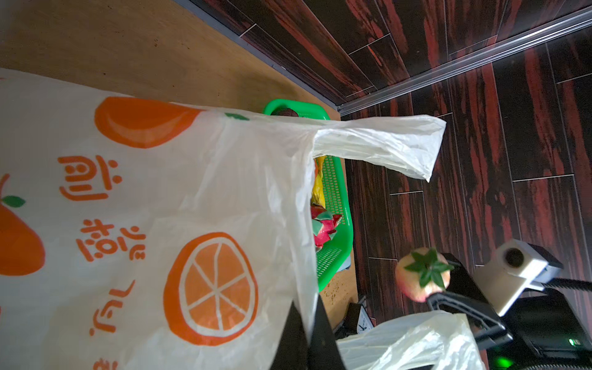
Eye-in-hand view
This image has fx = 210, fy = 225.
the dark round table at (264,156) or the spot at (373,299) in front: can't see any dark round table
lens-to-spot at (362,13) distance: 17.3 inches
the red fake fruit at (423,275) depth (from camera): 9.3 inches
